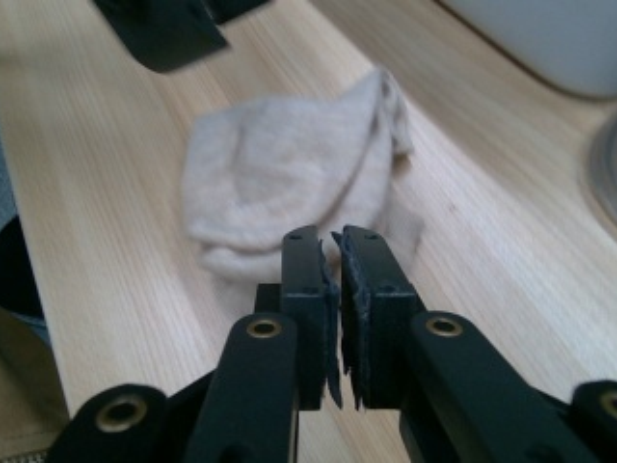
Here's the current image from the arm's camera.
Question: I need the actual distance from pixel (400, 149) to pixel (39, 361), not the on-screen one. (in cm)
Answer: 20.4 centimetres

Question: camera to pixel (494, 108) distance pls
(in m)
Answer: 0.175 metres

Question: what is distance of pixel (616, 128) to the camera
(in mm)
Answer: 159 millimetres

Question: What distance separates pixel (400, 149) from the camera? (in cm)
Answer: 16.9 centimetres

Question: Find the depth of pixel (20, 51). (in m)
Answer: 0.238 metres

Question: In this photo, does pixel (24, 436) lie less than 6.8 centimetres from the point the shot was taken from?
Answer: no

